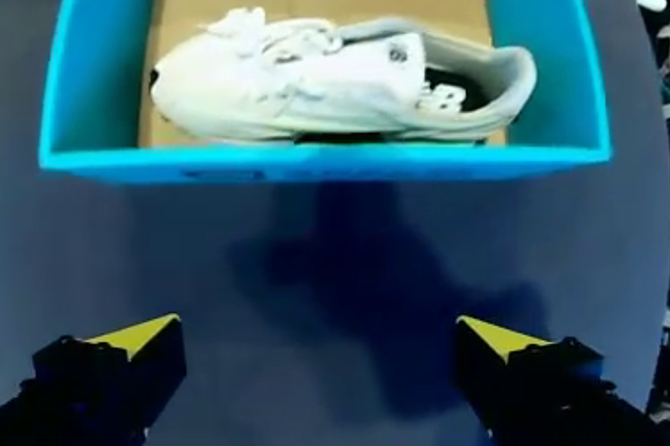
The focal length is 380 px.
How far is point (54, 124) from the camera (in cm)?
18.7
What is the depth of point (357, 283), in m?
0.33
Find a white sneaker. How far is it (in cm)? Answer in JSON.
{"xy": [248, 81], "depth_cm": 24.7}
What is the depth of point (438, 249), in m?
0.33
